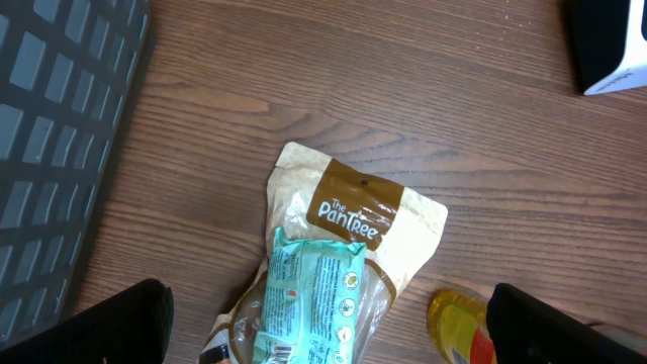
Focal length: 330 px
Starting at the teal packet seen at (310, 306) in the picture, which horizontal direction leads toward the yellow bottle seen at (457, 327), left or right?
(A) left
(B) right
B

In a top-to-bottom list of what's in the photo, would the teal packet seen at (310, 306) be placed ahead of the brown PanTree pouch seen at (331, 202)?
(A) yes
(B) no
B

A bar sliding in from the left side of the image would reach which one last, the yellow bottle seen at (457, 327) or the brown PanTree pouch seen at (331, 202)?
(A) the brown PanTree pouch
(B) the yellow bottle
B

